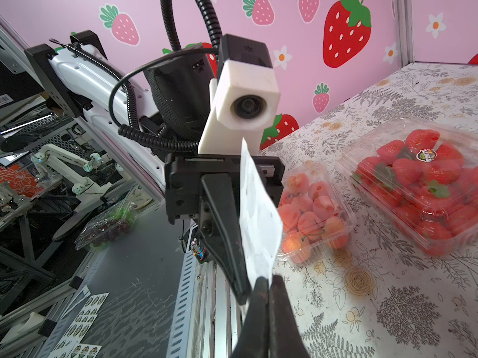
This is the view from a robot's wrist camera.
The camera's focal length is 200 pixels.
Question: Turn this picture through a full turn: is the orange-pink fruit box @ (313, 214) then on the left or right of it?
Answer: right

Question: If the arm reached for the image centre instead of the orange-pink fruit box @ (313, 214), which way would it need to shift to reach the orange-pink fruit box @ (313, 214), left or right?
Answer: right

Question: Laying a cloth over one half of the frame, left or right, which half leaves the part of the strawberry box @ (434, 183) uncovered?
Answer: left

